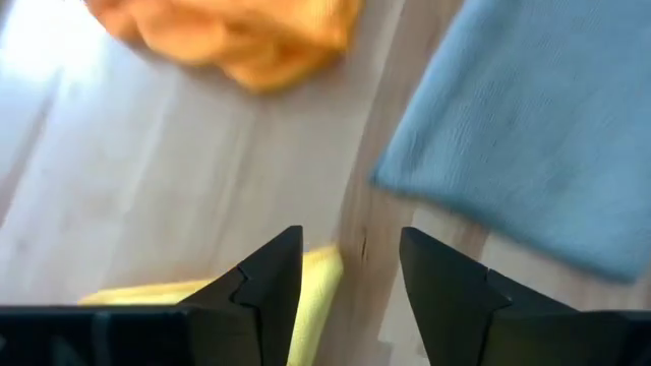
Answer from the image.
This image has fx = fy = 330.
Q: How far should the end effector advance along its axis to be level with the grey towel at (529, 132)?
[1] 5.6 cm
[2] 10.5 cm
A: [2]
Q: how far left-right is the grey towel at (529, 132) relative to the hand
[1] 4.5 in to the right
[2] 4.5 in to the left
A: [1]
